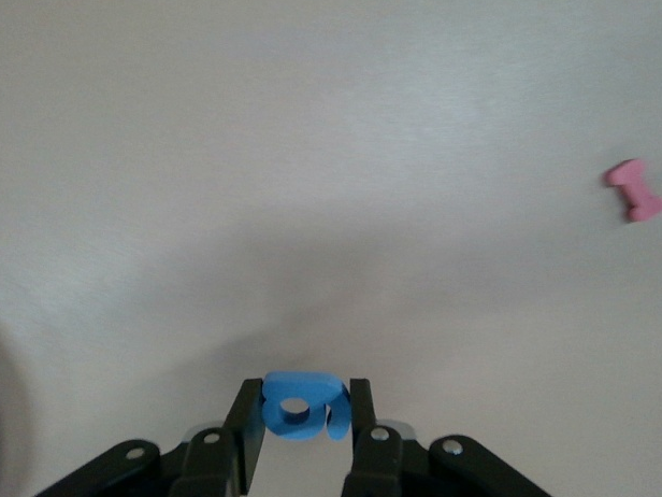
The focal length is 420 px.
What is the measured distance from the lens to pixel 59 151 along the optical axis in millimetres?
239

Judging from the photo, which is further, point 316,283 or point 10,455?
point 10,455

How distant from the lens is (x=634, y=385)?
24.2 centimetres

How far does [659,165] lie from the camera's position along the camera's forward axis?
22.4 centimetres

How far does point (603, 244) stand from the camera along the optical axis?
232mm

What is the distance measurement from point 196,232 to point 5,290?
0.126m

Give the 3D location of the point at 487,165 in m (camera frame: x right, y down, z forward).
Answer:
(0.086, -0.046, 0.228)

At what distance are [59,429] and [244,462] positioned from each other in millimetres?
210

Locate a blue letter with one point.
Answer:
(293,413)

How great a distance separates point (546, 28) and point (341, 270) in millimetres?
170

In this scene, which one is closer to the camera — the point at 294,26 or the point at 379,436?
the point at 379,436

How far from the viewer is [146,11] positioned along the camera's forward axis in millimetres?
226

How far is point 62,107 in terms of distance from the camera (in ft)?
0.772

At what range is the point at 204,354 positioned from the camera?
0.252 meters

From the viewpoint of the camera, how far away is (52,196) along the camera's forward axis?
24.3 centimetres

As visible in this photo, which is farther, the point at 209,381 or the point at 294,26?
the point at 209,381

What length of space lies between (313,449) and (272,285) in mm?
106

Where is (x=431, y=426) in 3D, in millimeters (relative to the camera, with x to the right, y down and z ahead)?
(61, 108, 252)
